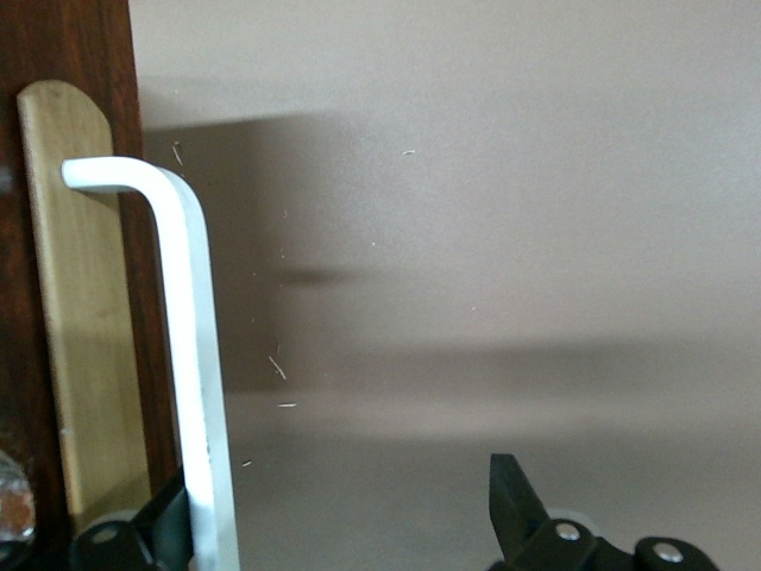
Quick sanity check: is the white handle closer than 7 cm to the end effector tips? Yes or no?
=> no
